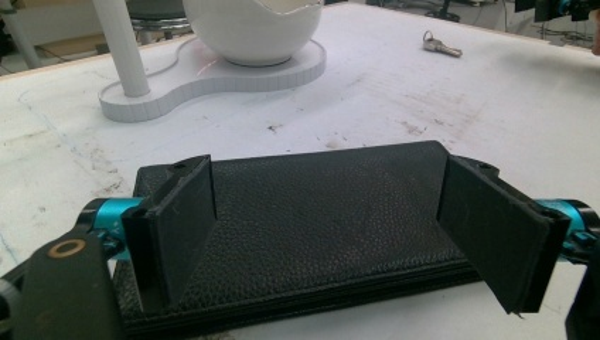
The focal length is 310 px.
Camera distance of the black wallet located at (312,227)? Answer in a sentence. -> The black wallet located at (312,227) has a depth from the camera of 148 millimeters.
distance camera point (254,115)
Answer in a sentence. -> The camera's distance to point (254,115) comes out to 263 millimeters.
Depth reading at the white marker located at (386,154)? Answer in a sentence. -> This image doesn't seem to have a white marker in it.
